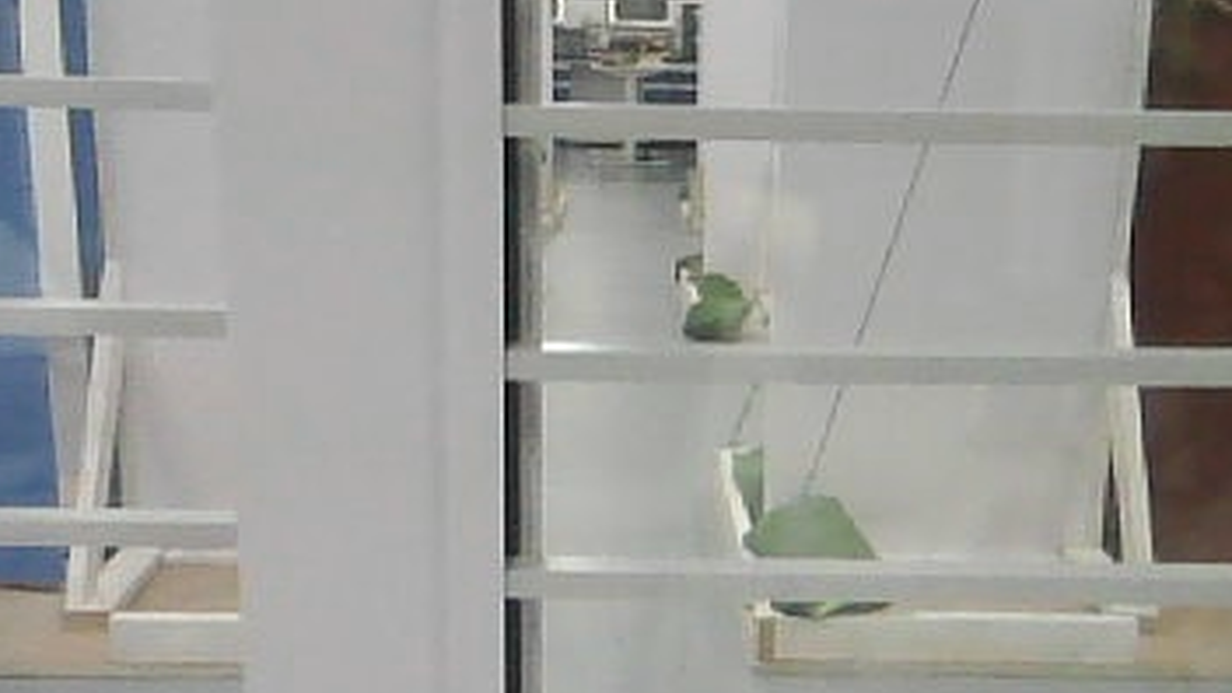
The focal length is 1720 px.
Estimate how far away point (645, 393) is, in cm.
49.7
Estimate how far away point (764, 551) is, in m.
0.516
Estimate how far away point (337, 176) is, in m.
0.467
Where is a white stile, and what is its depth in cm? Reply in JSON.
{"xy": [365, 365], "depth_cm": 48.0}
